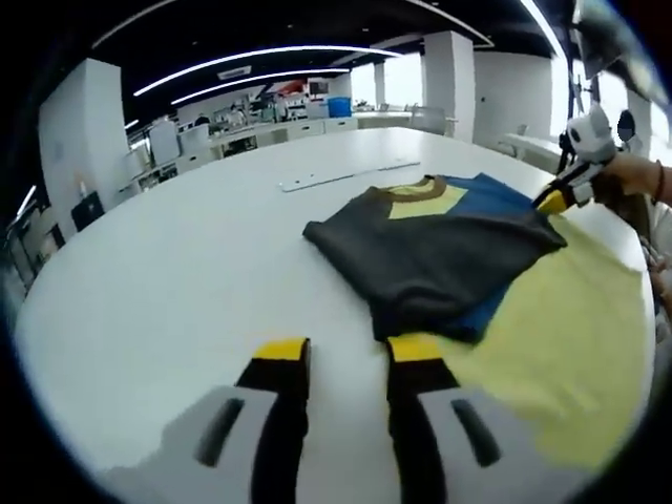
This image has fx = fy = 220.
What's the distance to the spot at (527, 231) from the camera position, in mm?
Maybe 196 mm.
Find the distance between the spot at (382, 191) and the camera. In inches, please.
Close to 11.5 in.
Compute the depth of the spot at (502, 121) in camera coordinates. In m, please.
It's roughly 3.370 m from the lens.
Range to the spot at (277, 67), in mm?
I'd estimate 4904 mm.
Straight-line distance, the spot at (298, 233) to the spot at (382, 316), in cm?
Looks like 14.1 cm.
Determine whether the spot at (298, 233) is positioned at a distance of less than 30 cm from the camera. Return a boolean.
True
